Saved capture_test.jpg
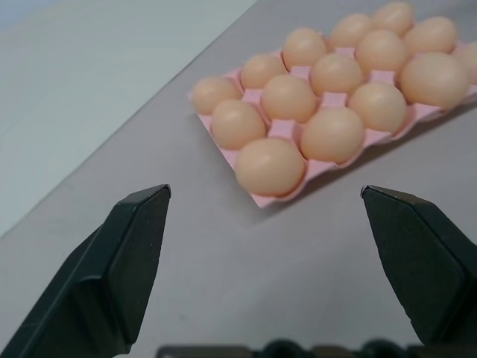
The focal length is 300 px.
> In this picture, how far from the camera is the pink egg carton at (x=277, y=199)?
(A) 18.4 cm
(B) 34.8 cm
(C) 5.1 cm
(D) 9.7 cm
(A) 18.4 cm
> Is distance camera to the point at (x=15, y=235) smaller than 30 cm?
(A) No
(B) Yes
(B) Yes
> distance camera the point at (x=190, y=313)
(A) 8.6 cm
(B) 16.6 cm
(B) 16.6 cm
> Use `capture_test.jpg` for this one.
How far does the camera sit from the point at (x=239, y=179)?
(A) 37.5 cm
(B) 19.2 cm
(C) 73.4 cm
(B) 19.2 cm
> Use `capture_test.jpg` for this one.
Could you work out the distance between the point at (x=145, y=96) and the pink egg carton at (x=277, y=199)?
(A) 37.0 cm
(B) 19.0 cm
(B) 19.0 cm
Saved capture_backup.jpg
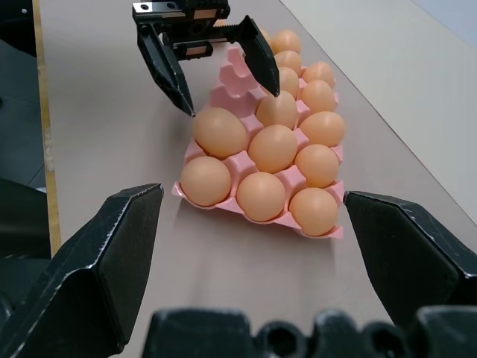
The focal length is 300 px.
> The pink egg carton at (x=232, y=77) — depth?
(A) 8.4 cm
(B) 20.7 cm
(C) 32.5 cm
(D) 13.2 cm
(C) 32.5 cm
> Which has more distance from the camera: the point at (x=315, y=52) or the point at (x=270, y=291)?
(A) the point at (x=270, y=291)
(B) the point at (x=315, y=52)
(B) the point at (x=315, y=52)
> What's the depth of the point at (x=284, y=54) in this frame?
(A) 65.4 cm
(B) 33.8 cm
(B) 33.8 cm
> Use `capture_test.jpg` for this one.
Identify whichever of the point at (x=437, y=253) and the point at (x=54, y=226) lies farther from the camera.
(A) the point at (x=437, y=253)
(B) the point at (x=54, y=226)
(B) the point at (x=54, y=226)
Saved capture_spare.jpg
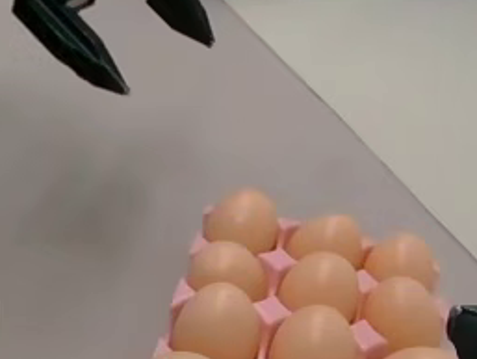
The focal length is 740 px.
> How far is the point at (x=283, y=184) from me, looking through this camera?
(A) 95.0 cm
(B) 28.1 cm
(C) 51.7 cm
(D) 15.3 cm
(C) 51.7 cm
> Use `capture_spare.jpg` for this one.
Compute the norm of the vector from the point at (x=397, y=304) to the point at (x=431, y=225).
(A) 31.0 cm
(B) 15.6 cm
(B) 15.6 cm
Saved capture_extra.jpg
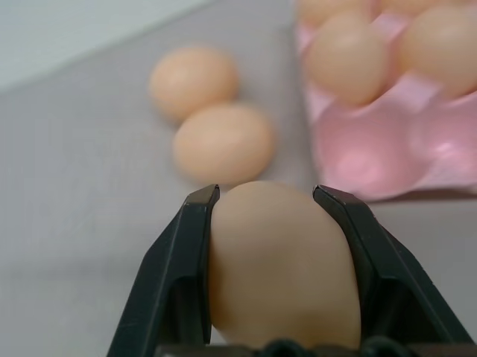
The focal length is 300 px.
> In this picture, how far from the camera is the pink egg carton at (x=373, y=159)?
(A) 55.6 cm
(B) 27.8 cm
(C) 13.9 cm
(C) 13.9 cm
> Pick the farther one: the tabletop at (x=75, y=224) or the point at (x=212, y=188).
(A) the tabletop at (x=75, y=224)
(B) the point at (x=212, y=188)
(A) the tabletop at (x=75, y=224)
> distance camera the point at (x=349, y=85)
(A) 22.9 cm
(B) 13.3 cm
(B) 13.3 cm
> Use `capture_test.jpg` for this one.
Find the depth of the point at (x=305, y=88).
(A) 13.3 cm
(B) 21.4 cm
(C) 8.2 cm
(B) 21.4 cm
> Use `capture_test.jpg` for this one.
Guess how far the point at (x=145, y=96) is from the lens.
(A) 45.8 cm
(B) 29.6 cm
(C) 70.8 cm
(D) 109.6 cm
(B) 29.6 cm
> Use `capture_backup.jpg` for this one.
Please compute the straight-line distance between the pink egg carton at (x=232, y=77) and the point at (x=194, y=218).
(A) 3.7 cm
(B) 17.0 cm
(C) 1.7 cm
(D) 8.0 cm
(B) 17.0 cm
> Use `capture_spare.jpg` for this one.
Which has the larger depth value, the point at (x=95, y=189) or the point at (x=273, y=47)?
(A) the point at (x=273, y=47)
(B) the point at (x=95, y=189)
(A) the point at (x=273, y=47)
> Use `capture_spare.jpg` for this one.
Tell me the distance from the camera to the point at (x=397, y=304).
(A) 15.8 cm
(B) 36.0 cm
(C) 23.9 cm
(B) 36.0 cm
